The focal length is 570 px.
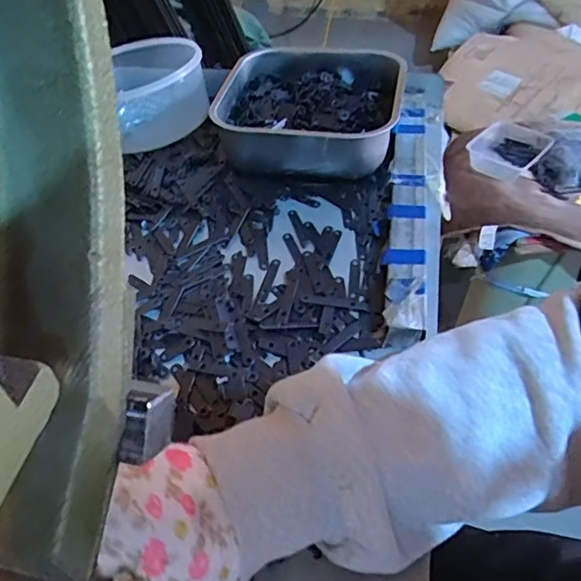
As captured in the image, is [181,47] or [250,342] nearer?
[250,342]

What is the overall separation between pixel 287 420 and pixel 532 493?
0.12m

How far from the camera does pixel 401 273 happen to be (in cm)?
44.7

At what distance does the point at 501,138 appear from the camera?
108.7cm

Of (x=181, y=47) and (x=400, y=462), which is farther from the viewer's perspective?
(x=181, y=47)

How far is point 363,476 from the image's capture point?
0.27 meters

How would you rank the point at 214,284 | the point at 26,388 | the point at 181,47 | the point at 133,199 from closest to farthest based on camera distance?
1. the point at 26,388
2. the point at 214,284
3. the point at 133,199
4. the point at 181,47

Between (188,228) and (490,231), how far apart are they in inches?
24.20

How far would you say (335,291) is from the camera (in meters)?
0.46

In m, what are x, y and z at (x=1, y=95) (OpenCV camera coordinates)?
(-0.073, -0.049, 0.139)

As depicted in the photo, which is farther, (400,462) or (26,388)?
(400,462)

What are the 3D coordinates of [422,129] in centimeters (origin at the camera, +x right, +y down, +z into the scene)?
(13.4, -16.4, 59.0)

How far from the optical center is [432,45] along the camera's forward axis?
249.0 cm

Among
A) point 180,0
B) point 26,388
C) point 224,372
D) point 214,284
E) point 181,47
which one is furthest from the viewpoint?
point 180,0

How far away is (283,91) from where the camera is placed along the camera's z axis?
0.60 m

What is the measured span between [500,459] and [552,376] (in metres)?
0.05

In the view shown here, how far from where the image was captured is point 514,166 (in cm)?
104.1

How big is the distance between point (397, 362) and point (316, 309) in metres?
0.13

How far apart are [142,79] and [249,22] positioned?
1.34 m

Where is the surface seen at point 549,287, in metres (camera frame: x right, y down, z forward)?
(0.444, -0.007, 1.013)

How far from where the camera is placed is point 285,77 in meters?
0.63

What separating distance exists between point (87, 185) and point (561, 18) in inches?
92.55

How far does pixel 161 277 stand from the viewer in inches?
18.93
